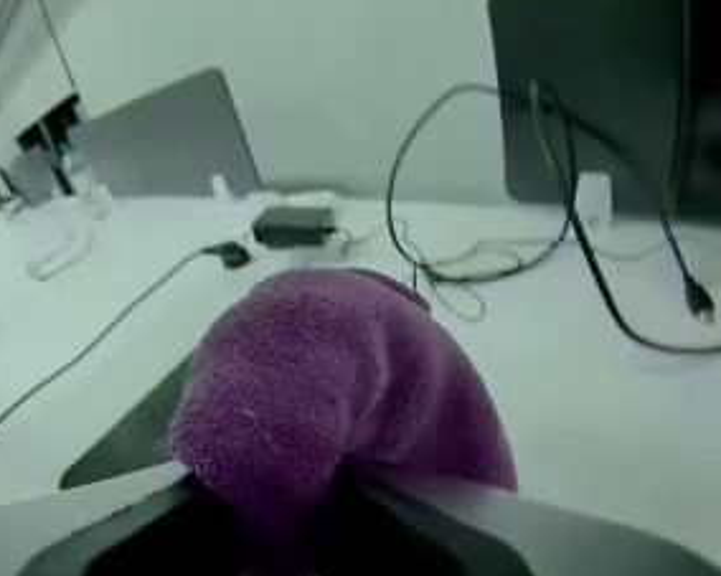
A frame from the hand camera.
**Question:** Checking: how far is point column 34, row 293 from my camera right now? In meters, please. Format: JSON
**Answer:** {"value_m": 0.58}

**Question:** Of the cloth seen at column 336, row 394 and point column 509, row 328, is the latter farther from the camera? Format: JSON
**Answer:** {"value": true}

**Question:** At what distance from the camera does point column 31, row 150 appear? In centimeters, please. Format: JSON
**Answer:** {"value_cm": 116}

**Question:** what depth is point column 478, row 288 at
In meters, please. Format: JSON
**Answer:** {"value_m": 0.38}

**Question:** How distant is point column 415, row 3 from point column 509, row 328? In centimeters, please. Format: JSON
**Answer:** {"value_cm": 59}

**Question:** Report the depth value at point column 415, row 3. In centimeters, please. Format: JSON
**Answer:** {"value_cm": 58}

